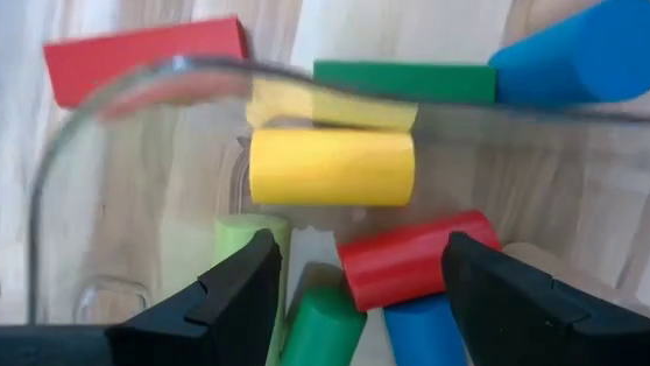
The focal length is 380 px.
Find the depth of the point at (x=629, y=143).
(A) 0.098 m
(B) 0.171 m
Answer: B
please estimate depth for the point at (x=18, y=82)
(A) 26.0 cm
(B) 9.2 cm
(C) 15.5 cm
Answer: C
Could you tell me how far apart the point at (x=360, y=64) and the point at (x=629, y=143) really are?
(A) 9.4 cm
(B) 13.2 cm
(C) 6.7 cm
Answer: B
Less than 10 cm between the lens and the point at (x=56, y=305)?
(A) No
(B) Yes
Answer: A
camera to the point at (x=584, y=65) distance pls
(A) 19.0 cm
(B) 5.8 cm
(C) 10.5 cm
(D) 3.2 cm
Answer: C
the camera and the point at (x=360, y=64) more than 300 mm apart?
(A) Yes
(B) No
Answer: B
